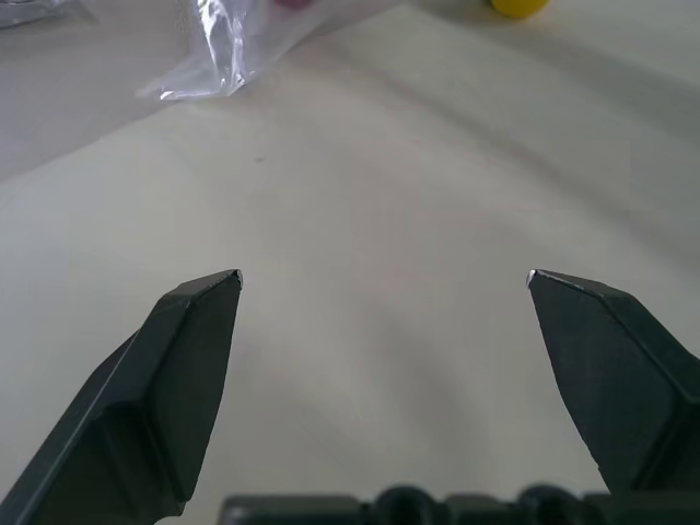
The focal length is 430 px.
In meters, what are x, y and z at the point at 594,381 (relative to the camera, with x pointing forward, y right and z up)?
(0.077, 0.044, -0.021)

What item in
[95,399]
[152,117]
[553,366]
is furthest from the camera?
[152,117]

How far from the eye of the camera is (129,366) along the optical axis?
63 millimetres

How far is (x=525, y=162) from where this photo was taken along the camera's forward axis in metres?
0.246

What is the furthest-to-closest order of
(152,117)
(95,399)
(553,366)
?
(152,117) → (553,366) → (95,399)

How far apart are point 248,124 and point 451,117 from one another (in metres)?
0.122

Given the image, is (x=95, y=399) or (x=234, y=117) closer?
(x=95, y=399)

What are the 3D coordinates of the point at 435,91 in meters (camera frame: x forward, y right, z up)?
(0.279, 0.056, 0.113)

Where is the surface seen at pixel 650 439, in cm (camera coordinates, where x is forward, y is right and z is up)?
(6.4, 4.5, -2.7)

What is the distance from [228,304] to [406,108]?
0.210m

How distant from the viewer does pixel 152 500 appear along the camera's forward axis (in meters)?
0.065

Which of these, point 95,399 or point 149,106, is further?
point 149,106

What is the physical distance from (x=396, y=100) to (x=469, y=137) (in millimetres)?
52

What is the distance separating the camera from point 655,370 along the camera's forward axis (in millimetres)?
64

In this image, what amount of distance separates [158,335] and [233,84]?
22.3 centimetres

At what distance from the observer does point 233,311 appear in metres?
0.098

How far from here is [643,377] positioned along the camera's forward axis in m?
0.066

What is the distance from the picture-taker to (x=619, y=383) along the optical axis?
0.233ft

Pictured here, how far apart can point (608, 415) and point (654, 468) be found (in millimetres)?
10

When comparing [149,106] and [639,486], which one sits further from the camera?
[149,106]

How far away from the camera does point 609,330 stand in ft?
0.242

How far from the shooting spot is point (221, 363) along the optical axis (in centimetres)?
8.9

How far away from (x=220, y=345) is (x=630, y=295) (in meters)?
0.079
